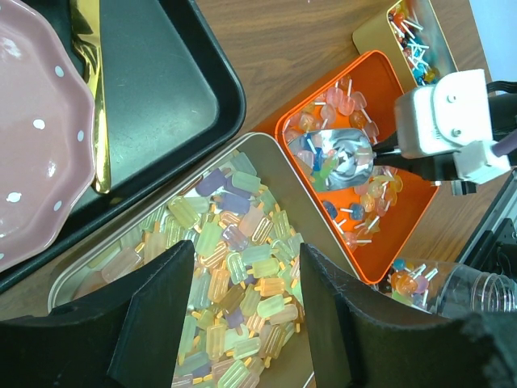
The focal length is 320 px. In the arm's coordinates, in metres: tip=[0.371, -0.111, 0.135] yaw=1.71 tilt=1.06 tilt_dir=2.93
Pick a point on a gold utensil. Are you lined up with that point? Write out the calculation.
Gold utensil: at (83, 31)
Spot straight below the gripper: (173, 242)
Error right in the image ~ -0.071 m
Error up in the image ~ 0.149 m
Image right, in the arm's axes = (cos(yaw), sin(yaw)) = (cos(1.71), sin(1.71)) = (-0.139, 0.990)
Image up, in the arm's axes = (-sin(yaw), cos(yaw)) = (-0.990, -0.139)
Move = error right * image right + error up * image up = -0.071 * (-0.139, 0.990) + 0.149 * (-0.990, -0.139) = (-0.138, -0.091) m
New position = tip + move = (0.371, -0.111) + (-0.138, -0.091) = (0.233, -0.202) m
Distance to move = sqrt((-0.138)**2 + (-0.091)**2) = 0.165 m
Lined up (within 0.02 m)? 0.165 >= 0.02, so no
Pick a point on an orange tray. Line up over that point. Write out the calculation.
Orange tray: at (374, 78)
Spot straight below the gripper: (173, 242)
Error right in the image ~ 0.218 m
Error up in the image ~ 0.184 m
Image right, in the arm's axes = (cos(yaw), sin(yaw)) = (cos(1.71), sin(1.71)) = (-0.139, 0.990)
Image up, in the arm's axes = (-sin(yaw), cos(yaw)) = (-0.990, -0.139)
Move = error right * image right + error up * image up = 0.218 * (-0.139, 0.990) + 0.184 * (-0.990, -0.139) = (-0.212, 0.190) m
New position = tip + move = (0.371, -0.111) + (-0.212, 0.190) = (0.159, 0.079) m
Distance to move = sqrt((-0.212)**2 + 0.190**2) = 0.285 m
Already lined up (within 0.02 m)? 0.285 >= 0.02, so no
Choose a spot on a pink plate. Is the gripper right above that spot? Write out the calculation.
Pink plate: at (45, 99)
Spot straight below the gripper: (173, 242)
Error right in the image ~ -0.090 m
Error up in the image ~ 0.092 m
Image right, in the arm's axes = (cos(yaw), sin(yaw)) = (cos(1.71), sin(1.71)) = (-0.139, 0.990)
Image up, in the arm's axes = (-sin(yaw), cos(yaw)) = (-0.990, -0.139)
Move = error right * image right + error up * image up = -0.090 * (-0.139, 0.990) + 0.092 * (-0.990, -0.139) = (-0.079, -0.102) m
New position = tip + move = (0.371, -0.111) + (-0.079, -0.102) = (0.292, -0.213) m
Distance to move = sqrt((-0.079)**2 + (-0.102)**2) = 0.129 m
Lined up (within 0.02 m)? 0.129 >= 0.02, so no
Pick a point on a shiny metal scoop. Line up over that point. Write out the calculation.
Shiny metal scoop: at (343, 149)
Spot straight below the gripper: (173, 242)
Error right in the image ~ 0.158 m
Error up in the image ~ 0.090 m
Image right, in the arm's axes = (cos(yaw), sin(yaw)) = (cos(1.71), sin(1.71)) = (-0.139, 0.990)
Image up, in the arm's axes = (-sin(yaw), cos(yaw)) = (-0.990, -0.139)
Move = error right * image right + error up * image up = 0.158 * (-0.139, 0.990) + 0.090 * (-0.990, -0.139) = (-0.111, 0.144) m
New position = tip + move = (0.371, -0.111) + (-0.111, 0.144) = (0.260, 0.033) m
Distance to move = sqrt((-0.111)**2 + 0.144**2) = 0.182 m
Already lined up (within 0.02 m)? 0.182 >= 0.02, so no
